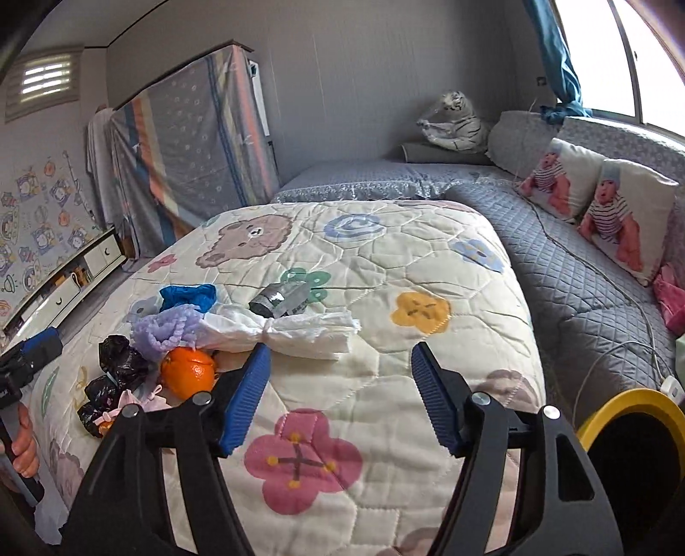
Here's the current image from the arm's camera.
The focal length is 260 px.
Relative to the camera, pixel (x=432, y=238) sits at a depth of 388 millimeters.
Weighing pixel (x=540, y=290) against pixel (x=442, y=282) for camera distance, the nearer is pixel (x=442, y=282).
Pixel (x=218, y=77) sits 1333 millimeters from the camera.
The camera is separated from pixel (x=419, y=317) by 252 millimeters.
The camera's distance to pixel (x=320, y=492) comes out to 125 millimeters.
